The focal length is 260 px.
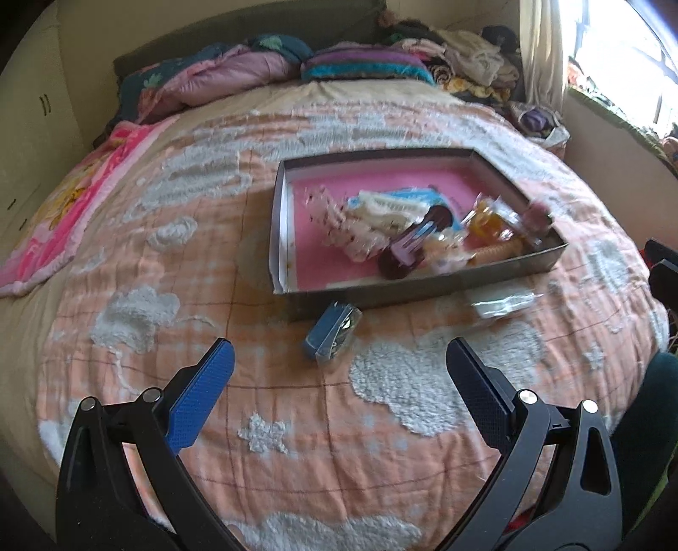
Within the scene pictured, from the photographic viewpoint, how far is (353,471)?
5.44 inches

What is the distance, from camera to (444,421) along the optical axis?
0.156m

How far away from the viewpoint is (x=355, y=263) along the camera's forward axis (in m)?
0.246

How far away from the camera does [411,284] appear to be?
19.3cm

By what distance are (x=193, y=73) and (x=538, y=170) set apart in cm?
131.4

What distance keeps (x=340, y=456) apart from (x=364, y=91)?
0.982 metres

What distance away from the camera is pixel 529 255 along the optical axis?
193 mm

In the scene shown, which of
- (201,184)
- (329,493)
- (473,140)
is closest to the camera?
(329,493)

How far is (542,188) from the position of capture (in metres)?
0.337

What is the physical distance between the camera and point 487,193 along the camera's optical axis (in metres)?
0.316

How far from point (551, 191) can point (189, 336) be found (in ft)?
1.830

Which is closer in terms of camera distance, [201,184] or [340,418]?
[340,418]

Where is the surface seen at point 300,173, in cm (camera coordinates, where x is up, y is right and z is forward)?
(13.3, -5.2, 34.1)

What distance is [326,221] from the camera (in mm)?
222

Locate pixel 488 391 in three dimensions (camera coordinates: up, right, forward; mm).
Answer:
(-41, 50, 70)

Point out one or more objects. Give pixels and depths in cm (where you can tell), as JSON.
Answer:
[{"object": "pale spotted bow", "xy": [334, 221], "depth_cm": 22.0}, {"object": "clear packet", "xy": [487, 221]}, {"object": "shallow grey box", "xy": [424, 292], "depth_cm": 20.6}, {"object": "peach quilt", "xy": [296, 424], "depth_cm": 15.9}, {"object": "clear plastic bag", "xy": [499, 299]}, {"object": "coiled peach hair tie", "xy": [496, 253]}]

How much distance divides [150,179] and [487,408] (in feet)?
2.048

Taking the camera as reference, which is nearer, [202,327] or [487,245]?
[202,327]
